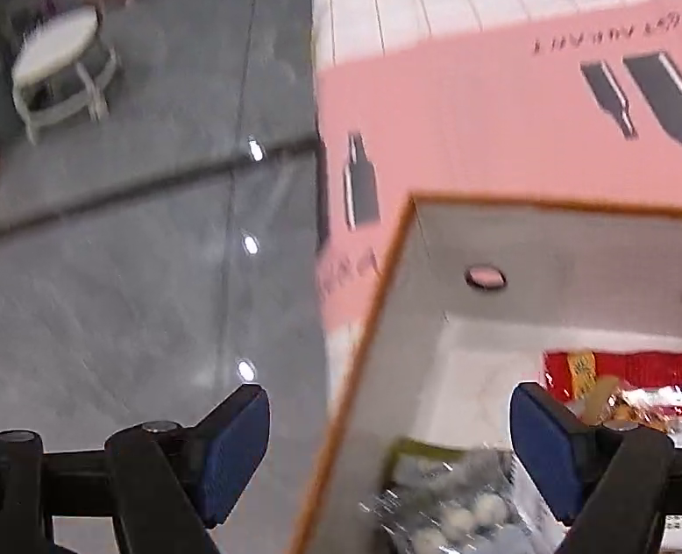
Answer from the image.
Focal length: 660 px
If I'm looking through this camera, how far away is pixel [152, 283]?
1.050 meters
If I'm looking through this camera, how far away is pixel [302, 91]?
1.244 meters
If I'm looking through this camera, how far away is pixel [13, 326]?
1.087 meters
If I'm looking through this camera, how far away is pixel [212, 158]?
1.199 meters
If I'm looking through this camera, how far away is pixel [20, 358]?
1.032 meters
